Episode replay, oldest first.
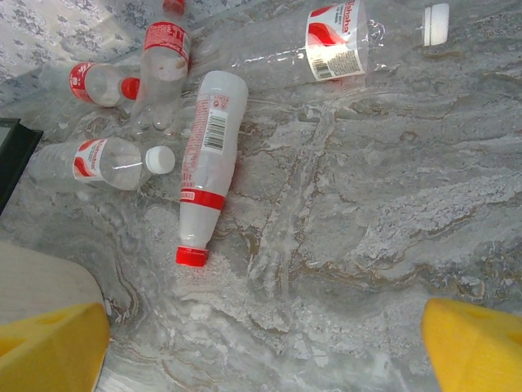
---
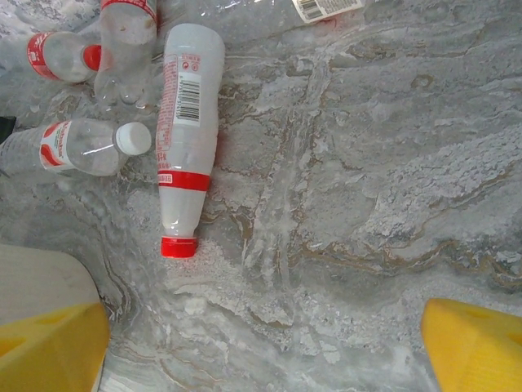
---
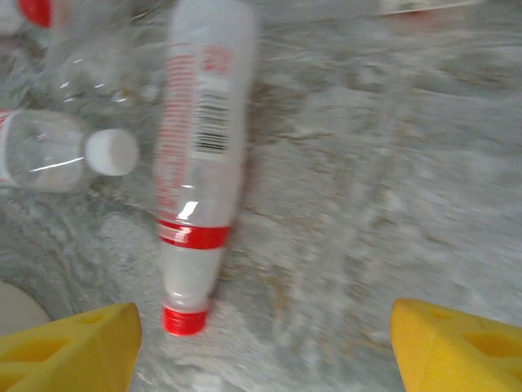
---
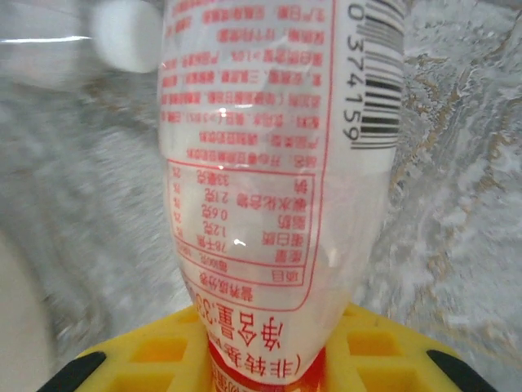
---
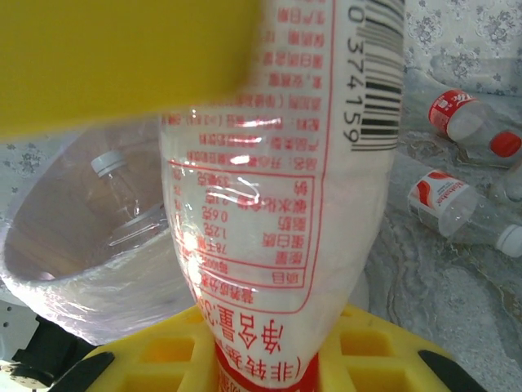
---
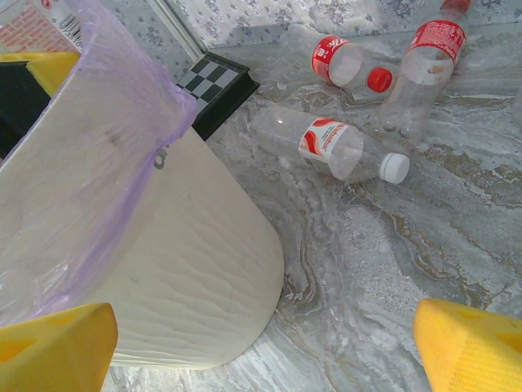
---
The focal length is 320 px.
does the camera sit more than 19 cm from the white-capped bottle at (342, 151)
yes
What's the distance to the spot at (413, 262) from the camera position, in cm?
32.1 cm.
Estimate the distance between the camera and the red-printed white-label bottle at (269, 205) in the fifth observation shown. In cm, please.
About 5.5 cm from the camera.
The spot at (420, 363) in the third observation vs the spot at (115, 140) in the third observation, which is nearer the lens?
Pretty sure it's the spot at (420, 363) in the third observation.
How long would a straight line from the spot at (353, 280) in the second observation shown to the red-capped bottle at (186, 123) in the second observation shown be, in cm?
The distance is about 18.2 cm.
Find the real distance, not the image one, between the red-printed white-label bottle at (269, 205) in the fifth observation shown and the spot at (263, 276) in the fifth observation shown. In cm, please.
1.3 cm or so.
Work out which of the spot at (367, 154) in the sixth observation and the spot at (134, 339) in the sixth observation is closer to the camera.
It looks like the spot at (134, 339) in the sixth observation is nearer.
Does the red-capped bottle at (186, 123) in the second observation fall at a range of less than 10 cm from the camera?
no
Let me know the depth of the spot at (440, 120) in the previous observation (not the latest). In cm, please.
It's about 47.5 cm away.
